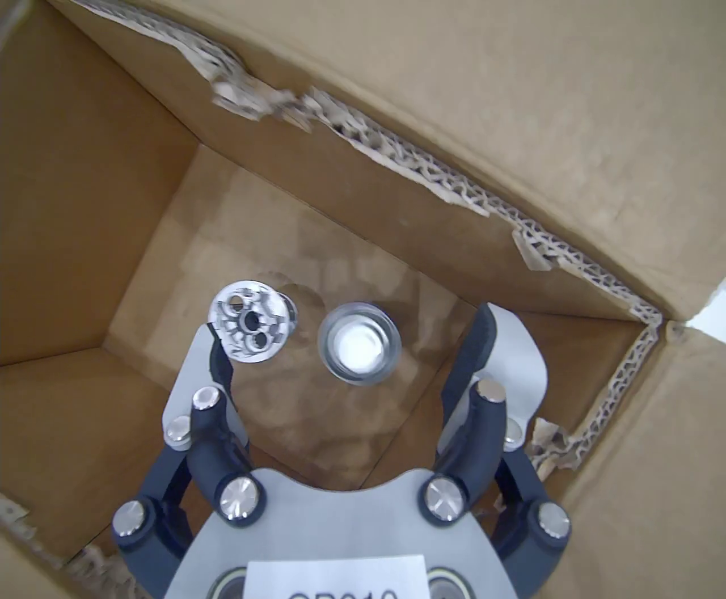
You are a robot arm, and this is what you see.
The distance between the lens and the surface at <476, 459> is 0.064m.
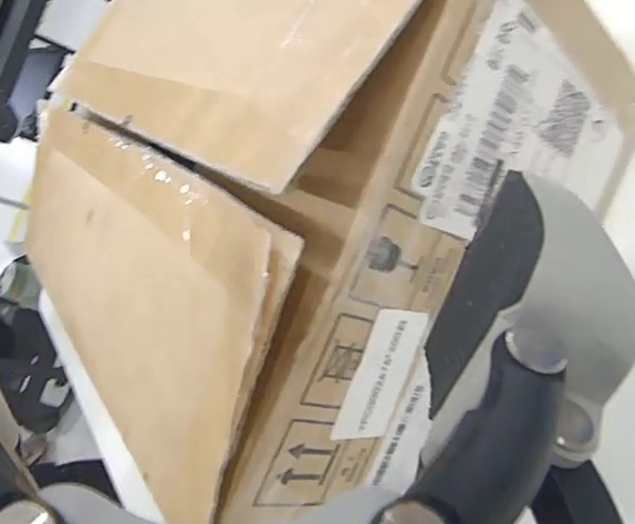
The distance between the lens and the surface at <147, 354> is 0.218m.
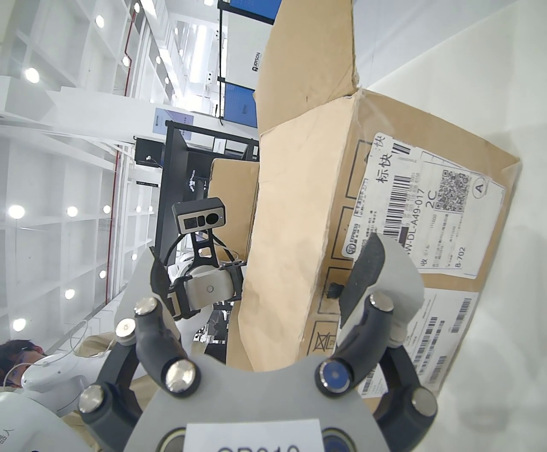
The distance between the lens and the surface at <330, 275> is 0.127m.
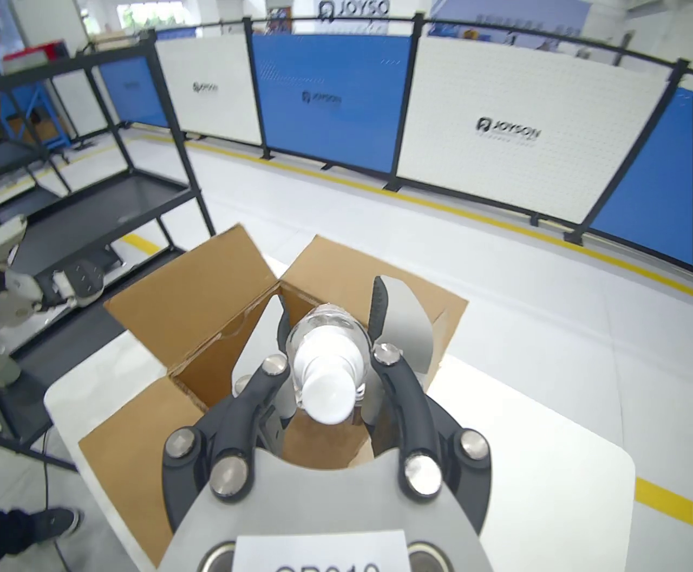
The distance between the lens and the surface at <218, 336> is 0.410m.
